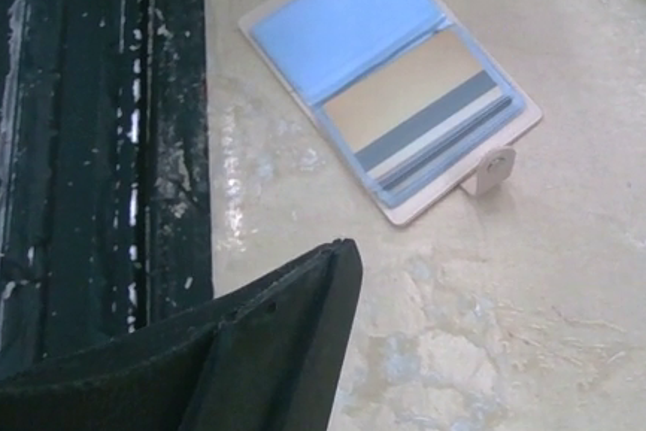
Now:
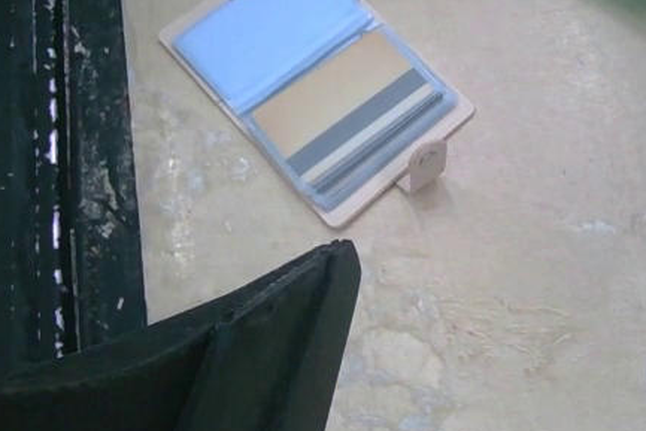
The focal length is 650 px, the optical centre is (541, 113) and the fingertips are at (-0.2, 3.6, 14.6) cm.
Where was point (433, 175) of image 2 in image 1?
[498, 180]
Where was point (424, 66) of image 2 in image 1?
[495, 68]
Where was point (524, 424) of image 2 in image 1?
out of view
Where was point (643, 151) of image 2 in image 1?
out of view
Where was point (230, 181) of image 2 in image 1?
[298, 171]
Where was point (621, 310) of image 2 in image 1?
out of view
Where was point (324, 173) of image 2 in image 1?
[391, 170]
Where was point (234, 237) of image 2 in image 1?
[300, 227]
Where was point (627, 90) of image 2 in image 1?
out of view
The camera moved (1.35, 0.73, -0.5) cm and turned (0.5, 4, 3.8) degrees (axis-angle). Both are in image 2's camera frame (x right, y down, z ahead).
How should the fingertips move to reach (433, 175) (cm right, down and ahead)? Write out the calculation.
Same point in image 1: (498, 180)
Lens distortion: small
Corrected for the turn = (498, 180) rotated by (-0.5, -4, -3.8) degrees = (457, 190)
Parallax in x = 457 − 433 = 24 px
Pixels from centre = 457 − 541 = -84 px
Depth = (focal length × move right − pixels from centre × move ahead) / parallax = (650 × 1.35 − (-84) × (-0.5)) / 24 = (877.5 − 42) / 24 = 835.5 / 24 = 34.8 cm
Right of the camera = (x − centre x) × depth / focal length = (433 − 541) × 34.8 / 650 = -5.8 cm
Down from the camera = (y − centre y) × depth / focal length = (175 − 113) × 34.8 / 650 = 3.3 cm
From the fingertips = (right, down, depth) − fingertips = (-5.8, 3.3, 34.8) − (-0.2, 3.6, 14.6) = (-5.6, -0.3, 20.2) cm
Would closing now pinch that exact spot? no
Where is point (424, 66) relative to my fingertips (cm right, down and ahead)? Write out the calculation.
Same point in image 1: (495, 68)
Lens distortion: small
Corrected for the turn = (495, 68) rotated by (-0.5, -4, -3.8) degrees = (446, 78)
Parallax in x = 446 − 424 = 22 px
Pixels from centre = 446 − 541 = -95 px
Depth = (focal length × move right − pixels from centre × move ahead) / parallax = (650 × 1.35 − (-95) × (-0.5)) / 22 = (877.5 − 47.5) / 22 = 830 / 22 = 37.7 cm
Right of the camera = (x − centre x) × depth / focal length = (424 − 541) × 37.7 / 650 = -6.8 cm
Down from the camera = (y − centre y) × depth / focal length = (66 − 113) × 37.7 / 650 = -2.7 cm
From the fingertips = (right, down, depth) − fingertips = (-6.8, -2.7, 37.7) − (-0.2, 3.6, 14.6) = (-6.6, -6.3, 23.1) cm
Would closing now pinch that exact spot? no
